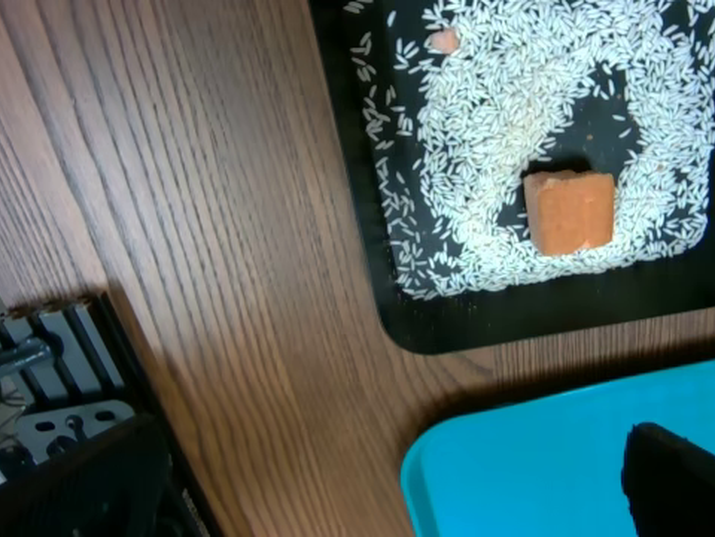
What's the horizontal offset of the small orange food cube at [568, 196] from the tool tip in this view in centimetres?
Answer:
right by 7.9 cm
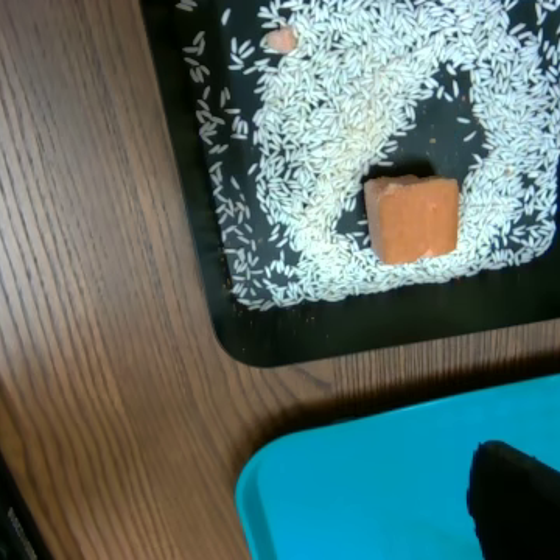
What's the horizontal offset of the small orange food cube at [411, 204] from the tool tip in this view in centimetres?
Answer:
right by 7.9 cm
